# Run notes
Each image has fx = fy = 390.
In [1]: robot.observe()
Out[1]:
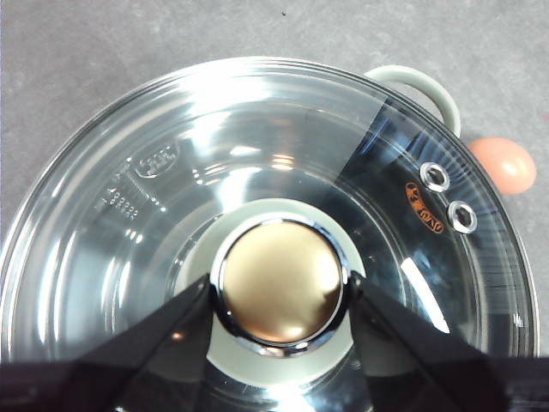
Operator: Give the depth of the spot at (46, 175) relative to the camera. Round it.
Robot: 7 in.
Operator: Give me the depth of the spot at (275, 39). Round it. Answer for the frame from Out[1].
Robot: 15 in.
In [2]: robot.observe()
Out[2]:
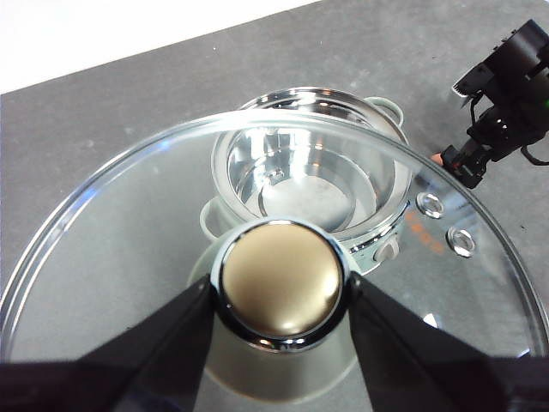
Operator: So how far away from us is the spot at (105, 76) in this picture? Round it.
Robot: 29 in.
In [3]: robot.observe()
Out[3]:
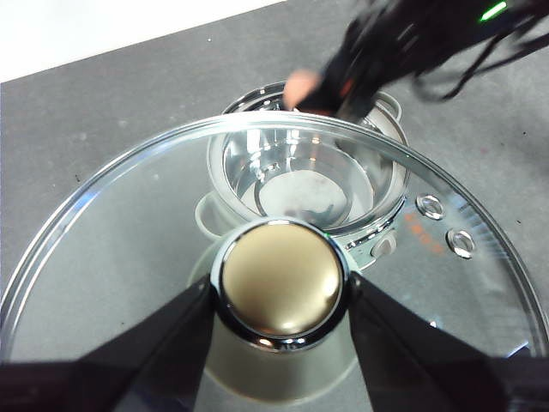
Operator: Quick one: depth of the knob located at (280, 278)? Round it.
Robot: 5 in.
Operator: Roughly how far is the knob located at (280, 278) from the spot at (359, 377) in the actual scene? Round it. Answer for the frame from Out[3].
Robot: 15 in.
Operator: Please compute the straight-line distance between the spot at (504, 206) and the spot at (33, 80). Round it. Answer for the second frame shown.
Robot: 33 in.
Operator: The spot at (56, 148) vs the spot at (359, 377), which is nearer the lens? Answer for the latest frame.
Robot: The spot at (359, 377).
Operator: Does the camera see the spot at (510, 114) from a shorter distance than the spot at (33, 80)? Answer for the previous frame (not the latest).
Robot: Yes.
